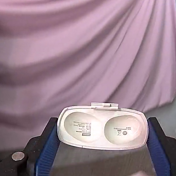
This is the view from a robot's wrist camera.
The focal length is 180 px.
Prompt: how far is the white plastic two-cup case located at 102,130 from the pink sheet located at 57,43 in real life
Roughly is fine. Tell me briefly.
Response: About 90 centimeters, straight-line.

Prompt: is the white plastic two-cup case located at 102,130 over 6.6 centimeters wide
Response: Nope.

Prompt: What is the longest dimension of the white plastic two-cup case located at 102,130? Roughly is fine. Tell me briefly.
Response: close to 6 centimeters

Prompt: What depth would a depth sensor at the camera report for the pink sheet located at 57,43? Roughly is fine. Answer in a sentence.
Response: The pink sheet located at 57,43 sits about 95 centimeters away.

